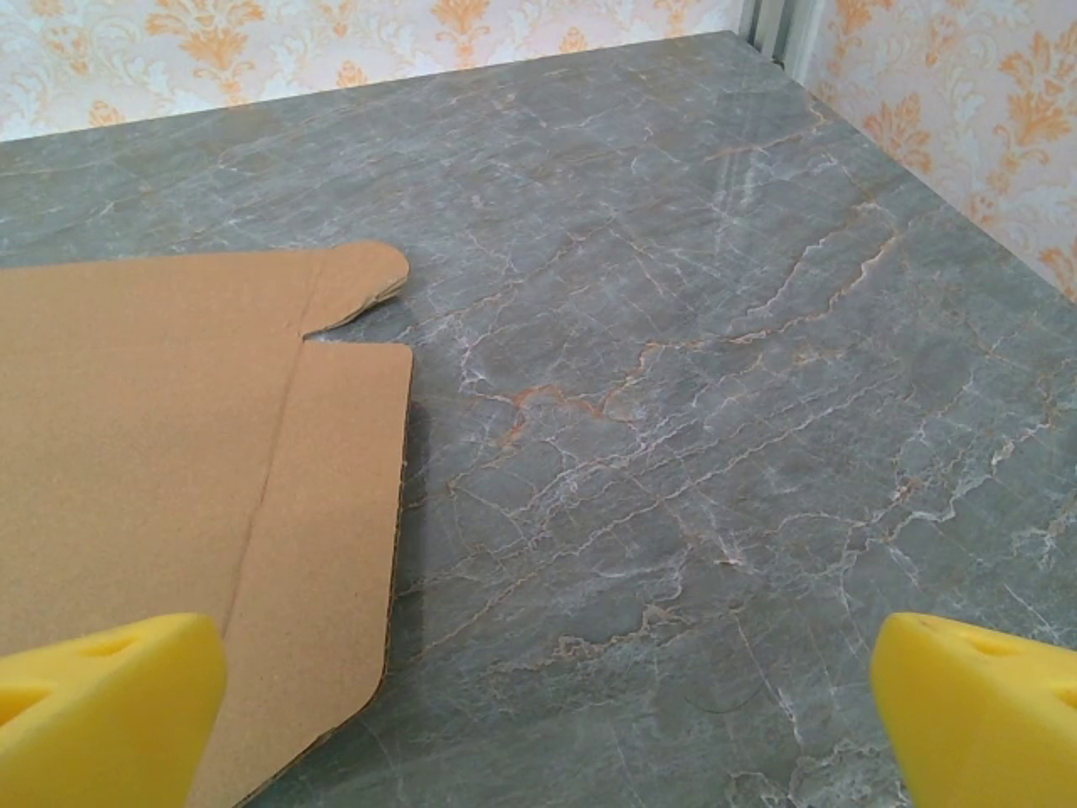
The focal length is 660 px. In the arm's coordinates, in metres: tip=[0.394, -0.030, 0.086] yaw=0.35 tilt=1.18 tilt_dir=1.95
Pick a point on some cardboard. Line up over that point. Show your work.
Cardboard: at (204, 458)
Where the gripper would land: (564, 768)
Error right in the picture ≈ -0.113 m
Error up in the picture ≈ 0.087 m
Picture right, in the arm's axes = (cos(yaw), sin(yaw)) = (cos(0.35), sin(0.35)) = (0.939, 0.343)
Picture up, in the arm's axes = (-sin(yaw), cos(yaw)) = (-0.343, 0.939)
Move = error right · picture right + error up · picture up = -0.113 · (0.939, 0.343) + 0.087 · (-0.343, 0.939) = (-0.136, 0.043) m
Target = tip + move = (0.394, -0.030) + (-0.136, 0.043) = (0.258, 0.013) m
Distance to move = √((-0.136)² + 0.043²) = 0.143 m
Lined up already (within 0.02 m)? 0.143 ≥ 0.02, so no
